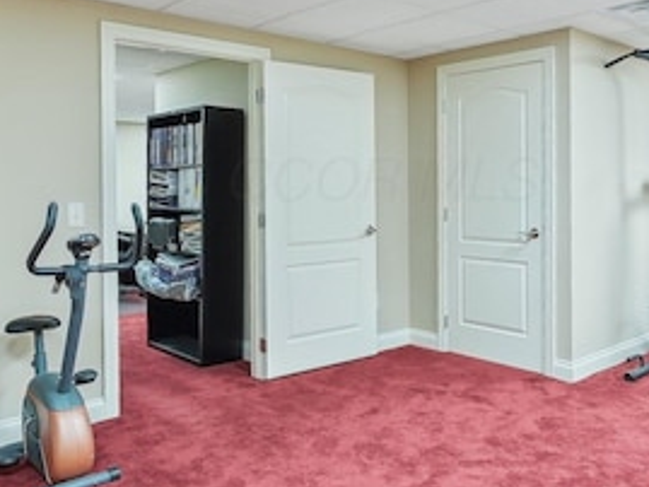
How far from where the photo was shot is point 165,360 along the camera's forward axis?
5.16m

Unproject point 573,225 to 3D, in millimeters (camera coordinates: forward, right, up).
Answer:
(4224, 1614, 127)

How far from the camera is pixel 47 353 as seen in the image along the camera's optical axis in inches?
143

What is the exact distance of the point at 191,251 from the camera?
5.11 m

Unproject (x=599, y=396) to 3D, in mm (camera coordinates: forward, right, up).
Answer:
(3967, 1643, -894)

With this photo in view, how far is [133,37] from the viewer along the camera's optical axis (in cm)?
380

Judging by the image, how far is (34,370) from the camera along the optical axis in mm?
3449

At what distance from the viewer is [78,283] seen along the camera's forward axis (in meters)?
3.14

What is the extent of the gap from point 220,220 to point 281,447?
1934mm

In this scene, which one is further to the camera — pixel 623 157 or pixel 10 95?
pixel 623 157

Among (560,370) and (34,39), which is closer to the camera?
(34,39)

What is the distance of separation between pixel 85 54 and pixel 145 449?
2.05 m

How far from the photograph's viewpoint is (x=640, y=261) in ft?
16.1

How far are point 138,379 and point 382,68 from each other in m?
2.80

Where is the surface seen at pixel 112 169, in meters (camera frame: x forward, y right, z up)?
(3.74, -1.13, 0.42)

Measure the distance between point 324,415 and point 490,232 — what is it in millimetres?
1800

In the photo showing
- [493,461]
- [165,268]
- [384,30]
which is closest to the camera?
[493,461]

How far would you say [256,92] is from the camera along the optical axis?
441 centimetres

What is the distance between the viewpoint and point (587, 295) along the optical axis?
14.4ft

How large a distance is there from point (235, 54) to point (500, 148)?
1.92 m

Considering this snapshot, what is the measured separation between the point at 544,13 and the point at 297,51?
1690mm

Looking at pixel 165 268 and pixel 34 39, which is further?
pixel 165 268

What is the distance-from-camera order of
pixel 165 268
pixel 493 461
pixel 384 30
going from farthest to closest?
pixel 165 268
pixel 384 30
pixel 493 461
